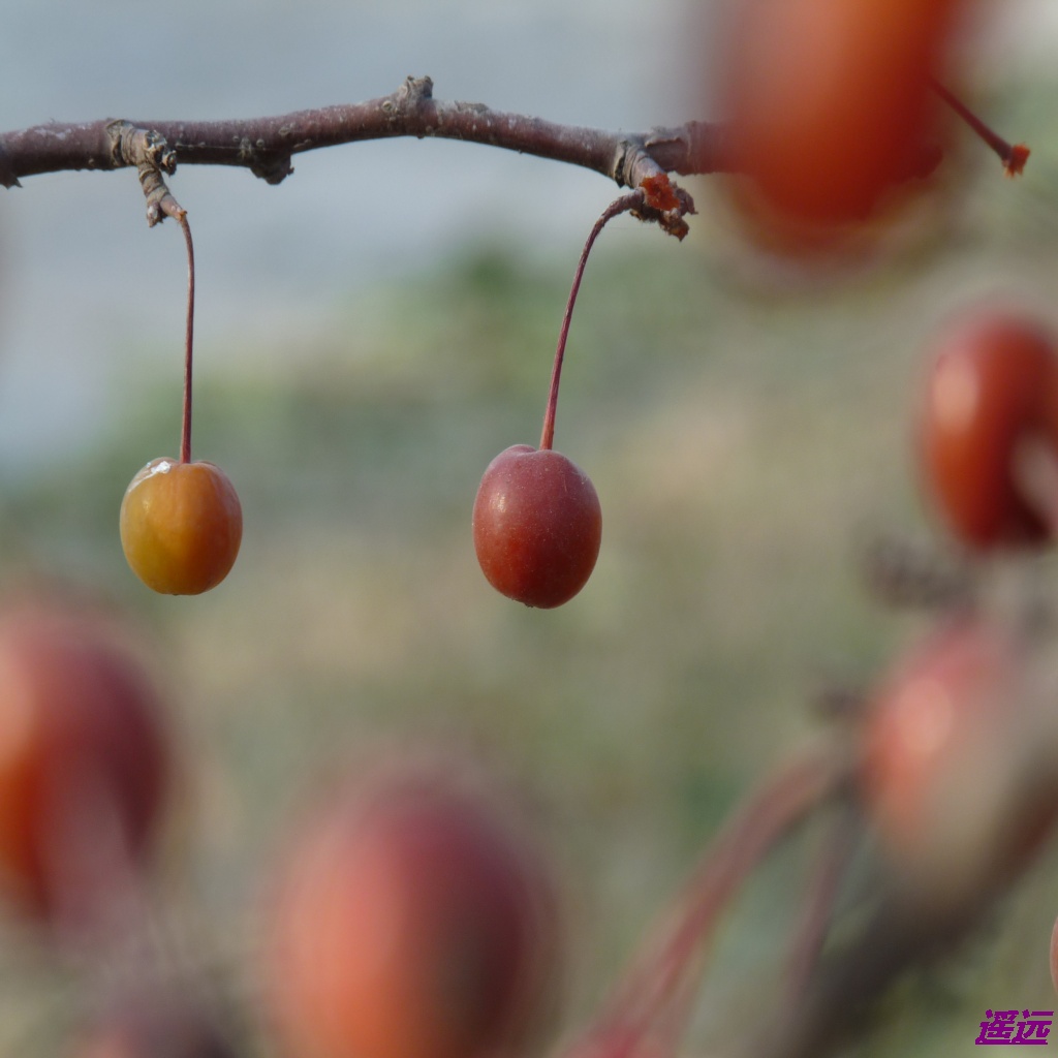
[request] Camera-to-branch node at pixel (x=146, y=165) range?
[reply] 6.5 inches
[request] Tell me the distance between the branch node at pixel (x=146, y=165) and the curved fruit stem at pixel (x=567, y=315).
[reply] 1.5 inches
